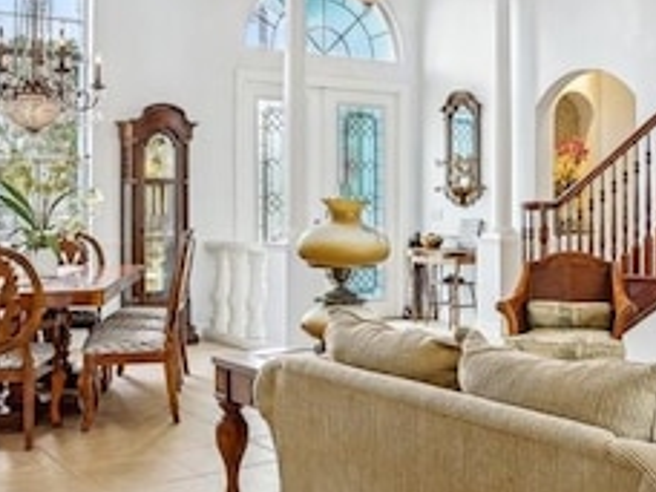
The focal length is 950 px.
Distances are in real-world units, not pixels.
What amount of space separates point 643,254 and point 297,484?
4029 millimetres

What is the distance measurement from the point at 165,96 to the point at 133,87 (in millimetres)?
271

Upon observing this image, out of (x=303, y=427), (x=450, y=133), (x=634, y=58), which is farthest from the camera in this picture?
(x=450, y=133)

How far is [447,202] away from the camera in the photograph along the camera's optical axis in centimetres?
1003

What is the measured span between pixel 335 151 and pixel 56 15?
296 centimetres

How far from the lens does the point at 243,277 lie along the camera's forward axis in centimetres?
801

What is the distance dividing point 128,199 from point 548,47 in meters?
3.67

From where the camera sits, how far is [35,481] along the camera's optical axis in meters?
4.23

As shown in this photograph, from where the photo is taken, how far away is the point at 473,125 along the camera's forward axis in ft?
32.0

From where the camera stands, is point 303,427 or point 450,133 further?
point 450,133

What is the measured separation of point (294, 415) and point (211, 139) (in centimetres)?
594

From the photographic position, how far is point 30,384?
15.7ft

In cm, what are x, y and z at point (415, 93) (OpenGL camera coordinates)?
(96, 163, -1009)

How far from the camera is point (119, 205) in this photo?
26.3ft

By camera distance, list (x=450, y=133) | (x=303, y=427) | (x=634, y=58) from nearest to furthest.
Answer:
(x=303, y=427), (x=634, y=58), (x=450, y=133)

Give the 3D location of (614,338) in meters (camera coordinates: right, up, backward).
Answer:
(1.73, -0.55, -5.60)

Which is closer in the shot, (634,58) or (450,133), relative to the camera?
(634,58)

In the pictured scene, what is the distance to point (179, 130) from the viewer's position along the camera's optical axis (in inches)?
317

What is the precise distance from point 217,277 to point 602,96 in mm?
5108

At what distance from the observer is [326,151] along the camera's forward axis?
9.53m

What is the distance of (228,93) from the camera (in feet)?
28.0

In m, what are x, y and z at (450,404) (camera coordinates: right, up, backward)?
(0.28, -0.36, -2.16)
